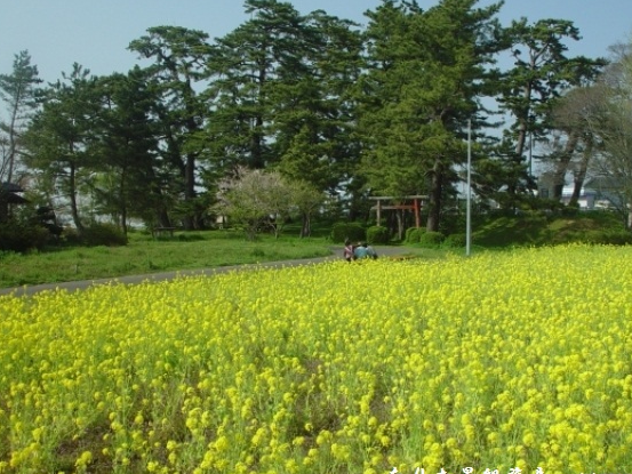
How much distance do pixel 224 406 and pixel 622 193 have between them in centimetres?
3008

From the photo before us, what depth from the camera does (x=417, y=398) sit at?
14.7 ft

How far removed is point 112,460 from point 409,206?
2947cm

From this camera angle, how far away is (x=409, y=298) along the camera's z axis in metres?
9.18

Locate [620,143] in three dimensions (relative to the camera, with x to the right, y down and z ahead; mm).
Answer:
(13442, -4144, 29919)

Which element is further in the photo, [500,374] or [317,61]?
[317,61]

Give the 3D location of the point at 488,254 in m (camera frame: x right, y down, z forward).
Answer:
(5.56, 0.55, 21.95)

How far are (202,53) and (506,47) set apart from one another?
1848cm

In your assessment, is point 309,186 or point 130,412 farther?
point 309,186

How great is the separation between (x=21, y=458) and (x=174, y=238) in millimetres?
31082

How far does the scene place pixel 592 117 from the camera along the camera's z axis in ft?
105

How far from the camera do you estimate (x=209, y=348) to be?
21.3 feet

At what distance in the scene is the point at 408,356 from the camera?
582 centimetres

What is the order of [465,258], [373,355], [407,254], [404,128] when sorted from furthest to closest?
[404,128] > [407,254] > [465,258] > [373,355]

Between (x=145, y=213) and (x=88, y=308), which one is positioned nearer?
(x=88, y=308)

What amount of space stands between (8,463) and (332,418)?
2145 millimetres

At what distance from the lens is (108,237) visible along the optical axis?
2770 centimetres

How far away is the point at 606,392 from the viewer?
4.79 metres

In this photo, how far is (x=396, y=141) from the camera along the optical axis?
3209 centimetres

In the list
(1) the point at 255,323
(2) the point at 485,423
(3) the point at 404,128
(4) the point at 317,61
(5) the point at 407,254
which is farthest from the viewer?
(4) the point at 317,61

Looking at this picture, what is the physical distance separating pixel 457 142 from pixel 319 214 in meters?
12.0

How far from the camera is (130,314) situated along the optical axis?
8155mm

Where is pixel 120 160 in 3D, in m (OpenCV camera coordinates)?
(-10.02, -3.93, 35.26)
